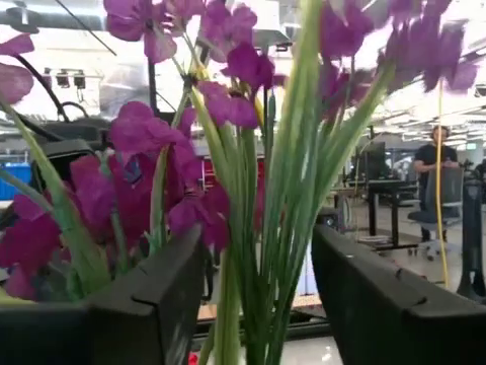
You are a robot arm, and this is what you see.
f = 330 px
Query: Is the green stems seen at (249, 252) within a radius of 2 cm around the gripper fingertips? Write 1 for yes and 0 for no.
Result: 1
